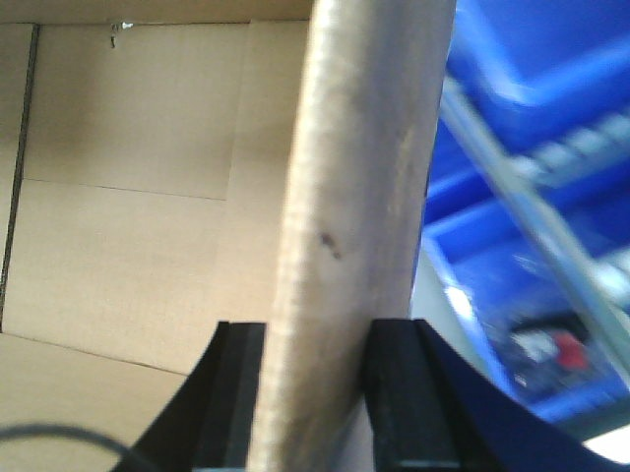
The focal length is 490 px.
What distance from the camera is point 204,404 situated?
84 millimetres

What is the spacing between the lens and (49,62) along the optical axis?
0.400 meters

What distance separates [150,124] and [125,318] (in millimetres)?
146

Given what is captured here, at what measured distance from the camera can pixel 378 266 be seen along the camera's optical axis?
11.4 centimetres

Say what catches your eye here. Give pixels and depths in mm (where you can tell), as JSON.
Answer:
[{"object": "box", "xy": [364, 147], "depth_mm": 89}, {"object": "silvery shelf rail", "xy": [536, 221]}]

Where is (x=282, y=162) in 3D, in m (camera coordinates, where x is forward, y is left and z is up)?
(0.340, 0.022, 0.040)

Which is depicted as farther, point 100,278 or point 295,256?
point 100,278

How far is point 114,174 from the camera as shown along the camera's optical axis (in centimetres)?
37.2

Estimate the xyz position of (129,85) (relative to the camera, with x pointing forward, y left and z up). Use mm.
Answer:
(376, 141, 103)

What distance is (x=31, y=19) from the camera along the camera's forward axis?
15.75 inches

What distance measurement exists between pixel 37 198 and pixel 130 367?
0.526 feet

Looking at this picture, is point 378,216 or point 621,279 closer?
point 378,216

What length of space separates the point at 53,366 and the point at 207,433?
329 millimetres

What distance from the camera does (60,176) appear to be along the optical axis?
389 millimetres

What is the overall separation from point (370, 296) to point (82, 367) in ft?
1.028

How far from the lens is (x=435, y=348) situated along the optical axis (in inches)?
3.82

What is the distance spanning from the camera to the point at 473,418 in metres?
0.075

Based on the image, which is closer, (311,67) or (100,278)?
(311,67)
